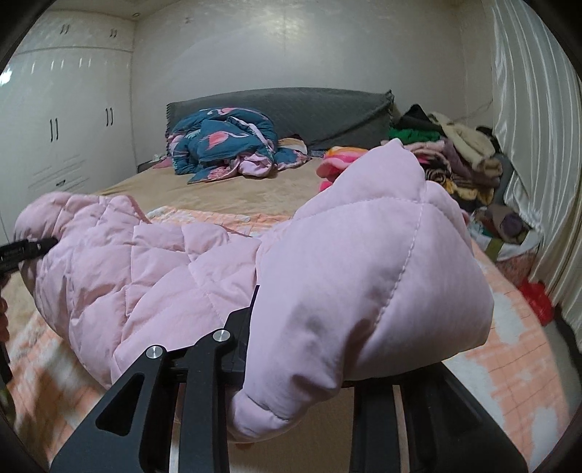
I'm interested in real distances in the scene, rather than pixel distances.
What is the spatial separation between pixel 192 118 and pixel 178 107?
29.55 inches

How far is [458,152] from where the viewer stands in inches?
43.56

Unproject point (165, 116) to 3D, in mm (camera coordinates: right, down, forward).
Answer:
(-1437, -1415, 1991)

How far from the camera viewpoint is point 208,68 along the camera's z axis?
1712mm

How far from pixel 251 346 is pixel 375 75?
2.306 m

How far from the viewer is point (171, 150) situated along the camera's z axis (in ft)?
4.676

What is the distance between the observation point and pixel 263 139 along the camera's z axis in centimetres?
116.5

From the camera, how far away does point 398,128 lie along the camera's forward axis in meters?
1.433

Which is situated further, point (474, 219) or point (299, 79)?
point (299, 79)

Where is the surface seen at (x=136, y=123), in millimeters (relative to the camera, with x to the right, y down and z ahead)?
(-1939, -1464, 2049)

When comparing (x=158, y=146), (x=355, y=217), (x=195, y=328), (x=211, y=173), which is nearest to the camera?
(x=355, y=217)

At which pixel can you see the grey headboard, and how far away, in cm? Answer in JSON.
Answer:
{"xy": [291, 109], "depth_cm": 169.6}

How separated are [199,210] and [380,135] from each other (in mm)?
1636

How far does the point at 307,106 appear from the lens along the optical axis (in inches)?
65.89

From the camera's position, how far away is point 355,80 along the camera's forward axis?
162.4cm

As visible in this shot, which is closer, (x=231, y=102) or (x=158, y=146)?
(x=231, y=102)

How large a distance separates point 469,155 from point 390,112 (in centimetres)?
82.9

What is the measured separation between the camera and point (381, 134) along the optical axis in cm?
163.8
